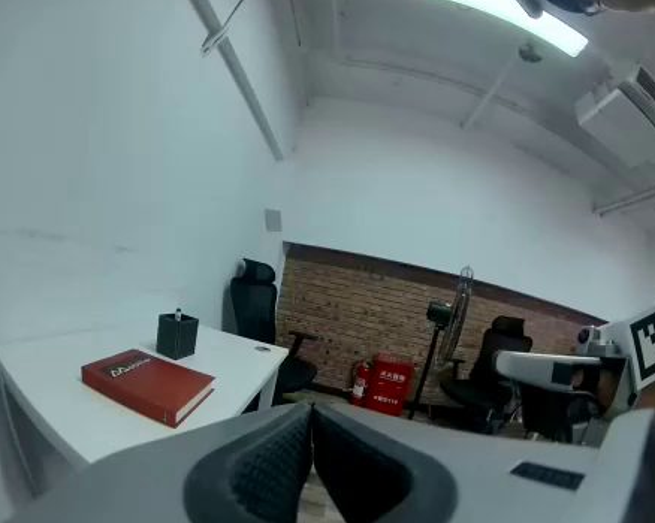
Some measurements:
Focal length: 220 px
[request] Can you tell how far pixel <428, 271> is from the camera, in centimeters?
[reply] ~216 centimeters
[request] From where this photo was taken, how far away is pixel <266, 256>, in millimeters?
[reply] ~2047 millimeters
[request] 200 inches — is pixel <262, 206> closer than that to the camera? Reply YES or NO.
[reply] YES
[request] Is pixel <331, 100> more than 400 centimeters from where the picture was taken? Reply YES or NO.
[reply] NO
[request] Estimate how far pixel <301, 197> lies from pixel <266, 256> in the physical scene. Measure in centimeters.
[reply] ~64 centimeters
